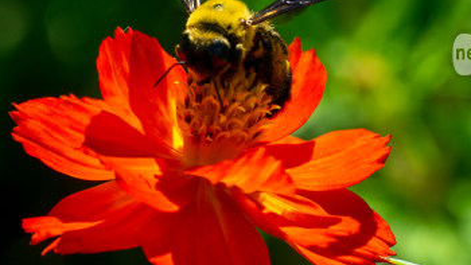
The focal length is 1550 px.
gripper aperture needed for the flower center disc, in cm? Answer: approximately 1.4 cm
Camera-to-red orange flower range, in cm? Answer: approximately 21.3 cm
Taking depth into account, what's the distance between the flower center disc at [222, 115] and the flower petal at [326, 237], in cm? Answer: approximately 4.1 cm
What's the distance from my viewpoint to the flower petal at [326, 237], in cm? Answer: approximately 21.0 cm
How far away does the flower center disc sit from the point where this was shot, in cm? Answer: approximately 24.5 cm
